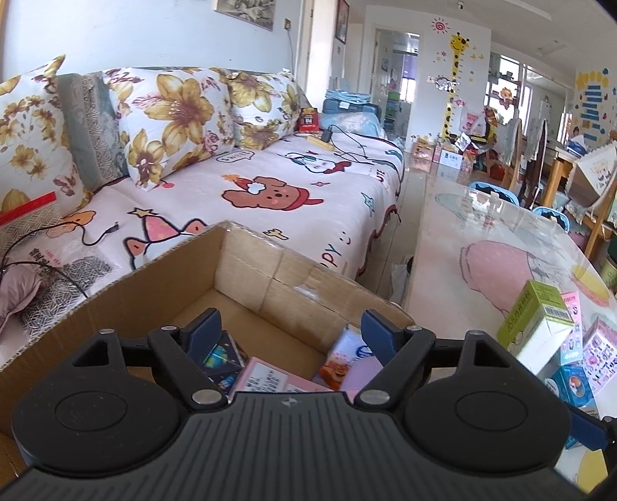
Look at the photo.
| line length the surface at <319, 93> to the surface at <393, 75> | 7.8 feet. |
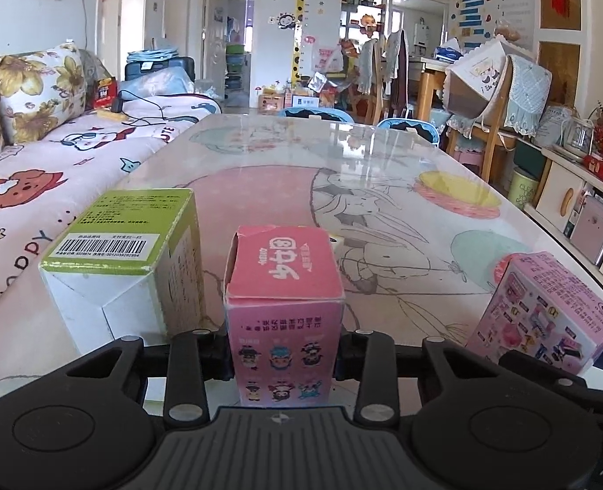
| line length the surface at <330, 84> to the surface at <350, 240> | 11.7 feet. |
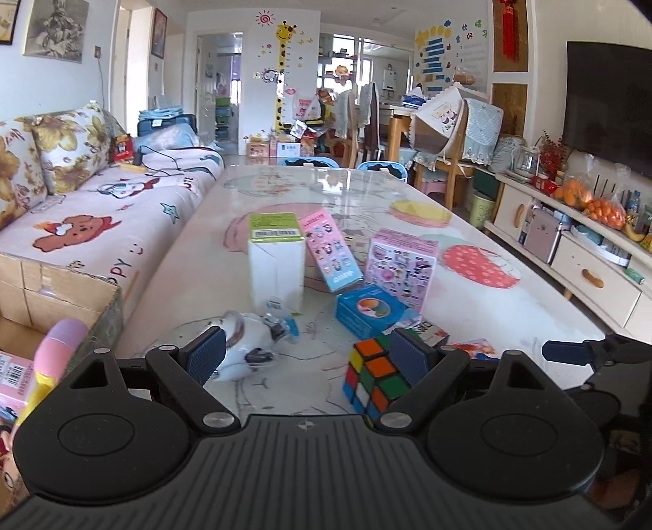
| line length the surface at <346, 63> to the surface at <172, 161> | 12.9 feet. |
